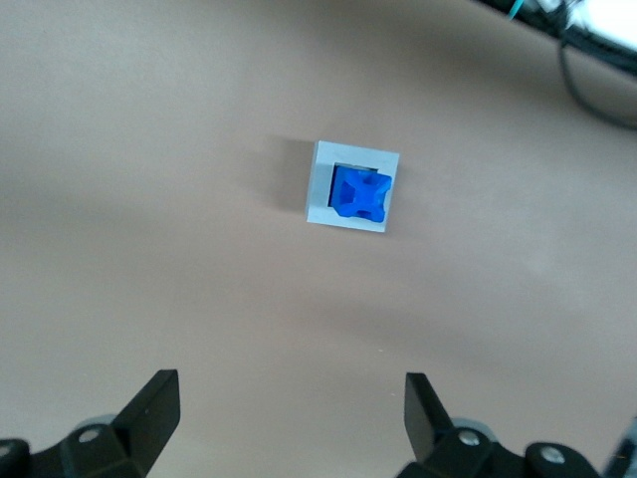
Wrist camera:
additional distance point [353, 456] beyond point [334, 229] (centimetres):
8.7
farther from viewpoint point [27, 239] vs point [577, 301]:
point [577, 301]
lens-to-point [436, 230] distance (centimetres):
53.2
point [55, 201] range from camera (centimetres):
47.7
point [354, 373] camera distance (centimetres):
57.2
